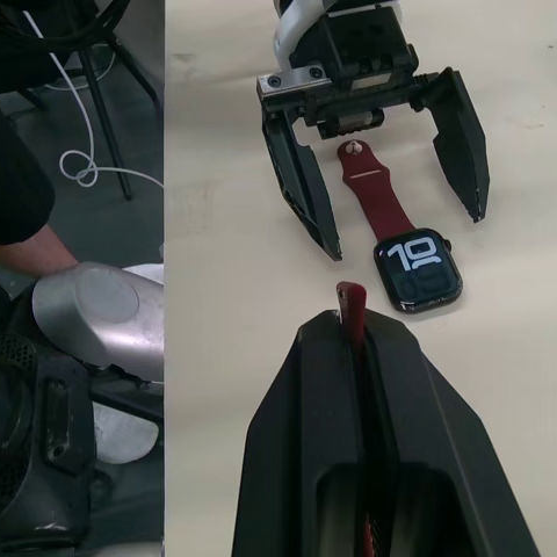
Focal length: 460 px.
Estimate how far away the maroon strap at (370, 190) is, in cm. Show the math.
True size: about 2.1 cm
Endpoints: (357, 197), (389, 181)
Apparent size = sqrt((389 - 357)^2 + (197 - 181)^2) = 36 px
Depth = focal length * true size / apparent size = 460 * 2.1 / 36 = 26.8 cm
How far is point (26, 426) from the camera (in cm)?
25.7
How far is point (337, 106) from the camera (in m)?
0.219
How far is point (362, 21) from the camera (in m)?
0.202
